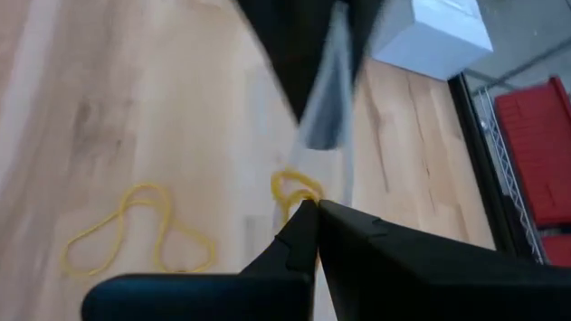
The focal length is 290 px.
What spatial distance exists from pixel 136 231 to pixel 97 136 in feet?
0.26

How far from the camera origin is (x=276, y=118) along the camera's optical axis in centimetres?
30.8

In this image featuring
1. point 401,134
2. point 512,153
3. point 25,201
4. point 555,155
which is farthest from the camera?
point 512,153

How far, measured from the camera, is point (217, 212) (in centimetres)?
24.9

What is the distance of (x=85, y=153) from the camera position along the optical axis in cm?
22.1

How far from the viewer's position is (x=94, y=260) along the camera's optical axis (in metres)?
0.20

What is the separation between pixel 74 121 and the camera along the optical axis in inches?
8.87

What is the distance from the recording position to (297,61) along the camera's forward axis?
10.4 centimetres

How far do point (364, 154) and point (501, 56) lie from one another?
2872 mm

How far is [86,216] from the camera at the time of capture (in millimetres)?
208

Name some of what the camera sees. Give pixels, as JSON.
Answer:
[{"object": "yellow rubber band", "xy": [294, 189]}]

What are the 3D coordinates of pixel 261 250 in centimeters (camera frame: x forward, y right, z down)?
(25.5, -2.0, 7.8)

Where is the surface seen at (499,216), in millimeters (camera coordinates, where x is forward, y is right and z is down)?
(402, 298, 78)

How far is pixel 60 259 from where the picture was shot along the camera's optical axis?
194 mm

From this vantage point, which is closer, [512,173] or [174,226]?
[174,226]

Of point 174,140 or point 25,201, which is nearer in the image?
point 25,201

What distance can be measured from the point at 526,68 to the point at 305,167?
4.221 ft

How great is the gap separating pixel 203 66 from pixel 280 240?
260 mm
